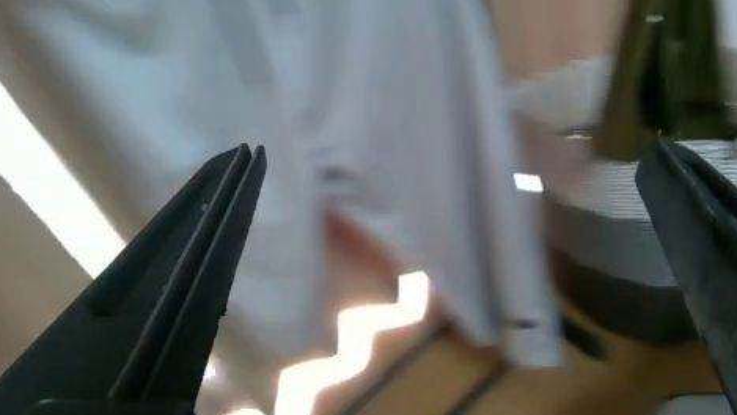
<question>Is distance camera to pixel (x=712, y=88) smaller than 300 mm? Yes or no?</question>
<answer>no</answer>
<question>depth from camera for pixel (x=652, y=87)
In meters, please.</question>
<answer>0.623 m</answer>
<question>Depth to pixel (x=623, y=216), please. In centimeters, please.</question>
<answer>73.9 cm</answer>
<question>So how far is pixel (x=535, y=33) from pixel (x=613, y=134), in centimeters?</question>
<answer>54.3 cm</answer>
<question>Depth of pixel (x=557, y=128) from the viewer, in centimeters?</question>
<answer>95.9 cm</answer>
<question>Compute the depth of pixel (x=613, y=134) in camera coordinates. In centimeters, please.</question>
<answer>66.8 cm</answer>
